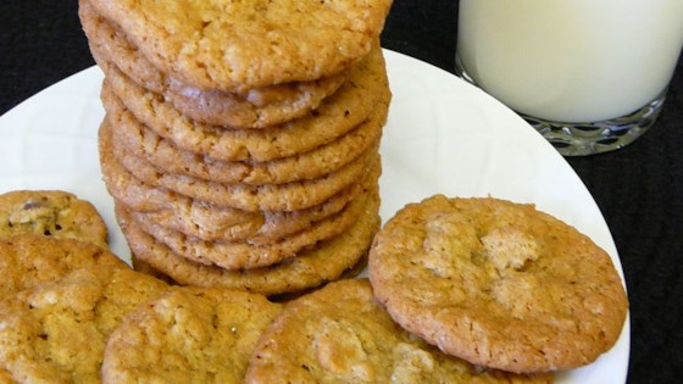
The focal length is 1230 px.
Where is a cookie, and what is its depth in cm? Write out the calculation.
Pixel: (267, 138)
Edges: (109, 111), (387, 104)
Size in the image = √((387 − 109)² + (111 − 104)²) = 278 px
Physical size ≈ 7.2 cm
Depth = focal length × physical size / size in the image = 1230 × 7.2 / 278 = 31.9 cm
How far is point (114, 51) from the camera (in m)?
0.315
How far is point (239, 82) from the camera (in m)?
0.299
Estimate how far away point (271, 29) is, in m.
0.308
